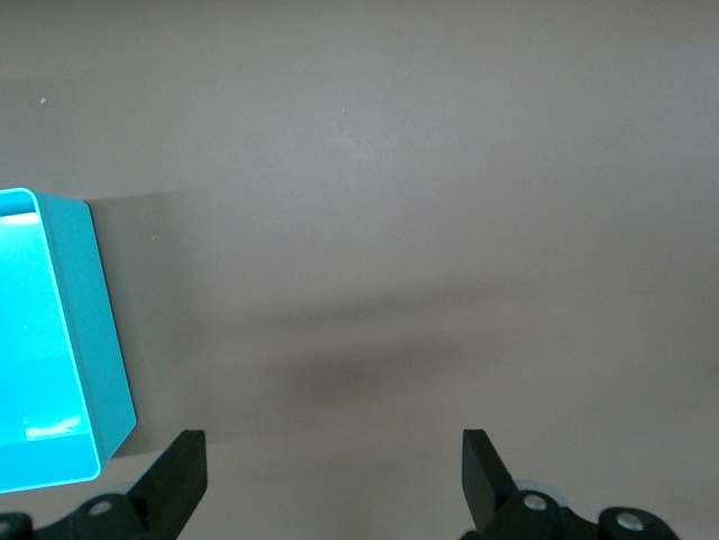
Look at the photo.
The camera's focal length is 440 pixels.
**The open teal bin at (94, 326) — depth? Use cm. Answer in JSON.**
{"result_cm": 50.8}

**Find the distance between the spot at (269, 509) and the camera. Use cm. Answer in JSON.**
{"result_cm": 59.9}

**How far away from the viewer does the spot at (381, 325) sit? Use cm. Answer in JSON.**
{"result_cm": 56.2}

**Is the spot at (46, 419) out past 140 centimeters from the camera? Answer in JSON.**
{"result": false}

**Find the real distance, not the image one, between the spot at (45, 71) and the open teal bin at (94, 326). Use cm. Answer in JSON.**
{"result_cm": 30.7}

